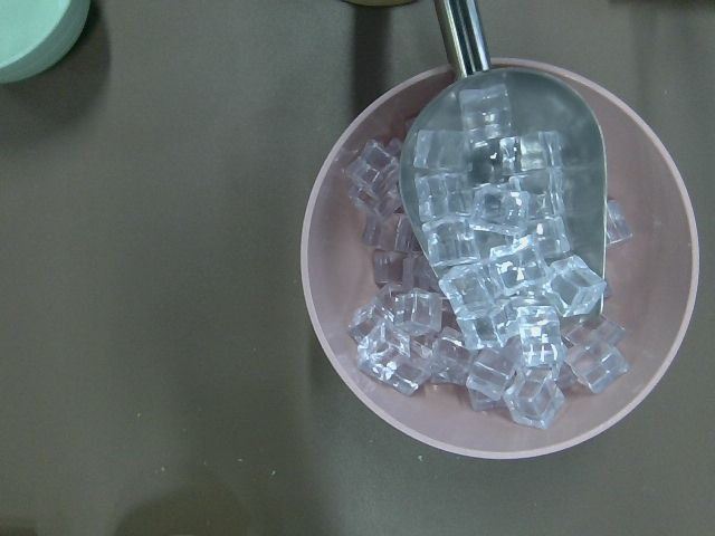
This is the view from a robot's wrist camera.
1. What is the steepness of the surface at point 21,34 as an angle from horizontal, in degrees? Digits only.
2
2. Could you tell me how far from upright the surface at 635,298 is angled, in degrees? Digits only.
13
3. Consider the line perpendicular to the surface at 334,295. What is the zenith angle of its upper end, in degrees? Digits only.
74
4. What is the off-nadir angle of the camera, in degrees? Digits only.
2
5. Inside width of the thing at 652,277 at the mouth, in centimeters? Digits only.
19.2
